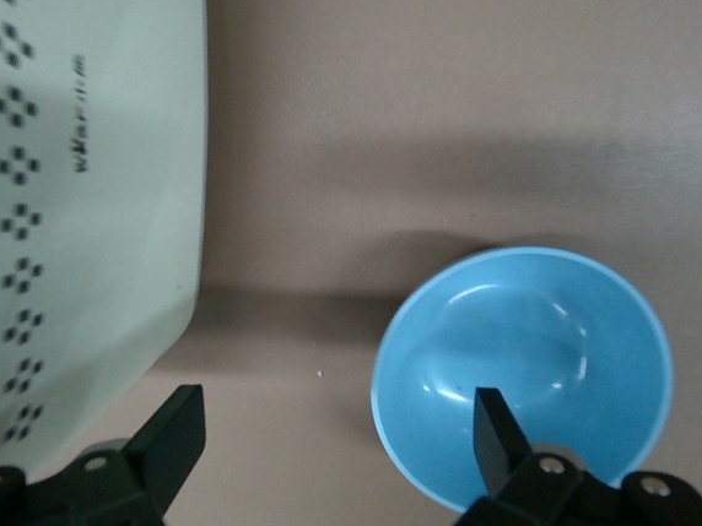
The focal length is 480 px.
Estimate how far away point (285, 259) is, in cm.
25.7
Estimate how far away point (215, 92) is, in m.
0.241
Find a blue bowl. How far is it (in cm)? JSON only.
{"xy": [540, 324], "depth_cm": 24.9}
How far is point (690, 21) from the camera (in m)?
0.231
